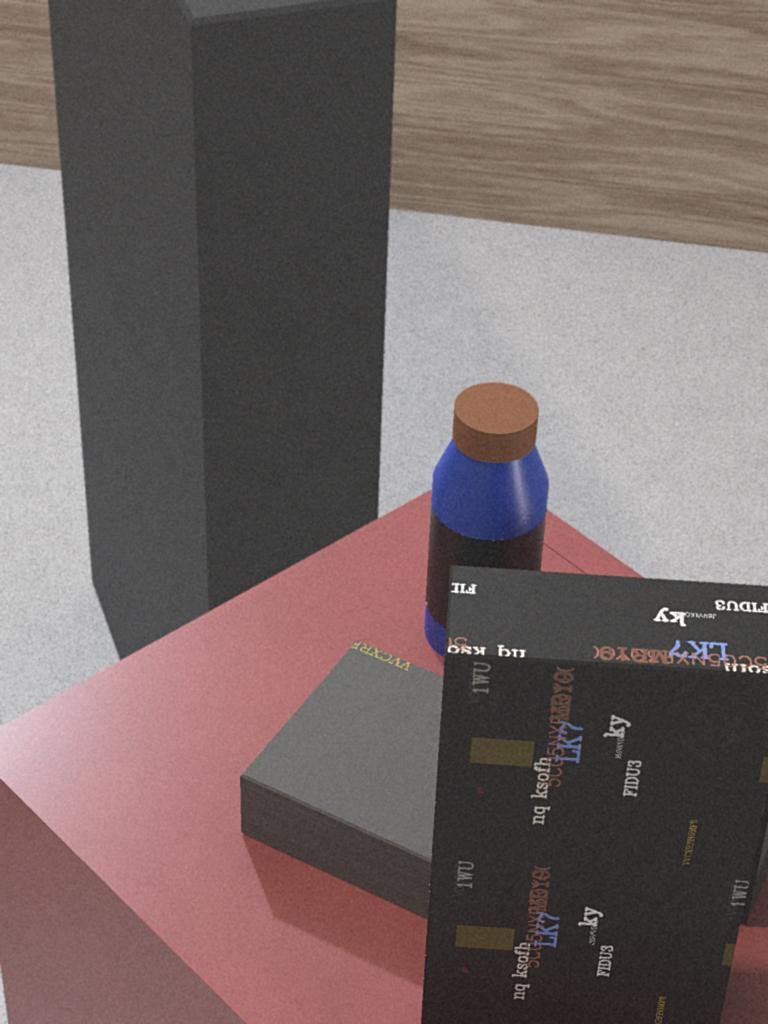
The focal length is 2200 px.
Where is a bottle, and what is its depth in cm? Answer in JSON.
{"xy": [485, 494], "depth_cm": 77.7}
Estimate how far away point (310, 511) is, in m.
1.942
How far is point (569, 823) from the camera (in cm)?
62.7
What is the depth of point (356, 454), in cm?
191.8
